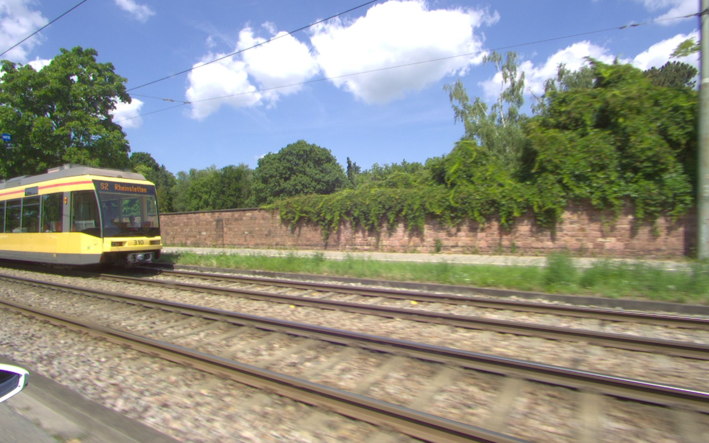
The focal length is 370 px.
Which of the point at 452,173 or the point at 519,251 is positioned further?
the point at 452,173

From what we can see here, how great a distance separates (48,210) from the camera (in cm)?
1271

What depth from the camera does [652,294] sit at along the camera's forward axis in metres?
6.36

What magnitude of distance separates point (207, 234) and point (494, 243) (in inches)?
637

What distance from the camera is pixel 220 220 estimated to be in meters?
21.2

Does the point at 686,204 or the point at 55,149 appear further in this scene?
the point at 55,149

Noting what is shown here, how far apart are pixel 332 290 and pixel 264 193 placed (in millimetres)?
62719

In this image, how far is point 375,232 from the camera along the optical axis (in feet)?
52.1

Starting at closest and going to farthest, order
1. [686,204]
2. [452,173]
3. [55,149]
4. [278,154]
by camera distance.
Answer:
[686,204]
[452,173]
[55,149]
[278,154]

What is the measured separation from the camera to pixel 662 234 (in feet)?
36.6

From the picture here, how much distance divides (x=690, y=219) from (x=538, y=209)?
405cm

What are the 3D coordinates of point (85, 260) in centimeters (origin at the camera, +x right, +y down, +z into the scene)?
(-831, 117, 1145)

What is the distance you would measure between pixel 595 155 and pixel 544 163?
1.45 m

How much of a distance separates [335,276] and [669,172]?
10175 millimetres

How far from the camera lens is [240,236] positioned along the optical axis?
20.4m

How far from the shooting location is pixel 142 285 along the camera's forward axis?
10.1m

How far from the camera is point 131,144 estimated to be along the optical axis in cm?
3578

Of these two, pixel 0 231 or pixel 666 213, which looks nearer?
pixel 666 213

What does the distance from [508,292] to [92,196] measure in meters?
16.6

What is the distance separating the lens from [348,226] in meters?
16.5

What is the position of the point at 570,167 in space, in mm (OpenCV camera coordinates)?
(7046, -1688, 12090)

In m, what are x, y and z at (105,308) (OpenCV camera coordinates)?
(-4.97, 1.67, 7.39)

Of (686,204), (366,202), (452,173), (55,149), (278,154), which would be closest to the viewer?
(686,204)
